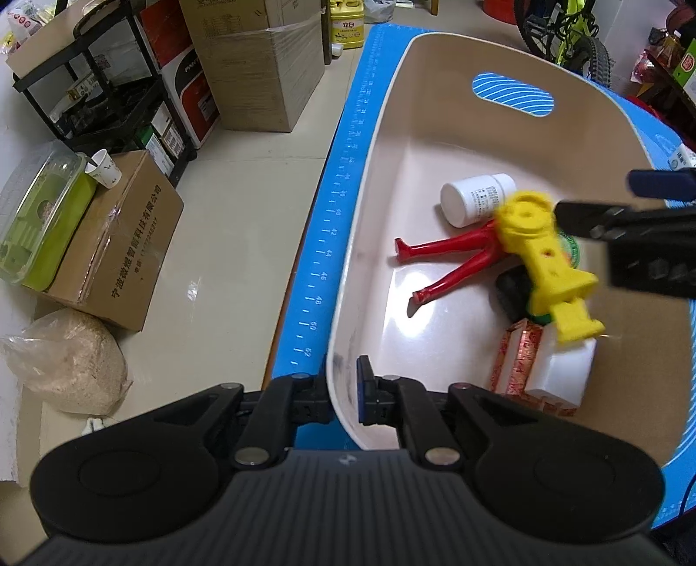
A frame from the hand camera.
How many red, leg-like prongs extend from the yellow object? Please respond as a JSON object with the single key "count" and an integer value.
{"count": 2}
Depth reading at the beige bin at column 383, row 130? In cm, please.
15.0
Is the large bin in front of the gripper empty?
No, the bin contains several objects.
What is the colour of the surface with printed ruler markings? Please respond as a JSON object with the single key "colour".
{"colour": "blue"}
